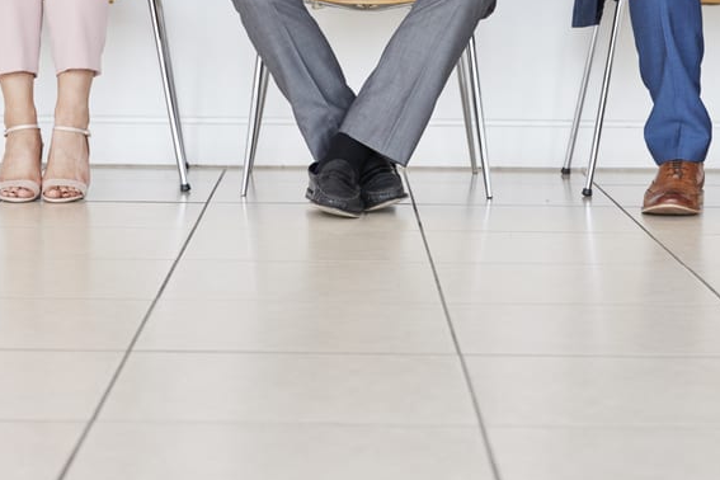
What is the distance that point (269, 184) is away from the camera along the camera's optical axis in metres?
3.01

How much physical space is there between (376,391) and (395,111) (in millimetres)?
1146

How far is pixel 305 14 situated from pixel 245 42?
734 millimetres

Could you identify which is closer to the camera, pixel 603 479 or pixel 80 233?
pixel 603 479

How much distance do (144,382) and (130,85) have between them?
2.02 meters

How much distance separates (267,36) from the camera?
259cm

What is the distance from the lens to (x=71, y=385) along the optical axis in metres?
1.40

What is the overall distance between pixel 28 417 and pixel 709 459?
58cm

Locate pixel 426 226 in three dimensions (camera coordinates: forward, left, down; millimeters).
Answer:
(2424, -108, -22)

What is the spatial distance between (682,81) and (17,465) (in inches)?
69.3

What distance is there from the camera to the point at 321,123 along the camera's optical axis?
2.56 m

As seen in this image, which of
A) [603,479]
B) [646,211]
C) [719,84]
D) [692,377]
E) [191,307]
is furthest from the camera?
[719,84]

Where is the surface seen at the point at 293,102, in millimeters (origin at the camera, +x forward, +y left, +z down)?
(2571, 114, -239)

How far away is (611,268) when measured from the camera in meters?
2.06

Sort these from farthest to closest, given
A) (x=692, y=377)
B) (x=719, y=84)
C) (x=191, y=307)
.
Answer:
(x=719, y=84) > (x=191, y=307) > (x=692, y=377)

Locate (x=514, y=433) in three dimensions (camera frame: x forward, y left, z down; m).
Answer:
(1.25, -0.13, 0.16)

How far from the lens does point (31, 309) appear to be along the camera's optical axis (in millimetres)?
1742

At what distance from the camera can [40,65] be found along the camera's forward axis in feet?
10.6

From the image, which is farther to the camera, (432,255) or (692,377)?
(432,255)

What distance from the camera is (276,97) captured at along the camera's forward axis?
3346 mm

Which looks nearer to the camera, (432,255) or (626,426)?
(626,426)

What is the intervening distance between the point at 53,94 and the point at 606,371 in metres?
2.13

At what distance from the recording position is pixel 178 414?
1.30 meters
